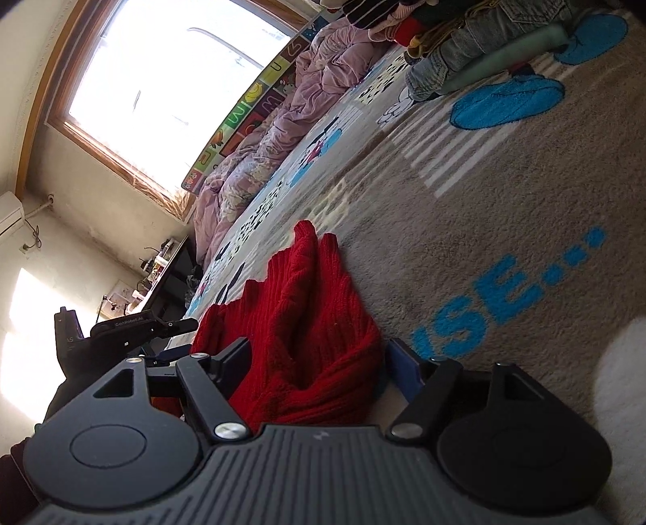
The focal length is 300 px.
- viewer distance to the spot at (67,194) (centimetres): 179.9
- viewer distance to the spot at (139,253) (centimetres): 214.0
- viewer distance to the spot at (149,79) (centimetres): 140.0
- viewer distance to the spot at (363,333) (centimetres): 15.4
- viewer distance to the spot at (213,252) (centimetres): 158.4
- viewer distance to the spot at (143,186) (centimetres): 181.9
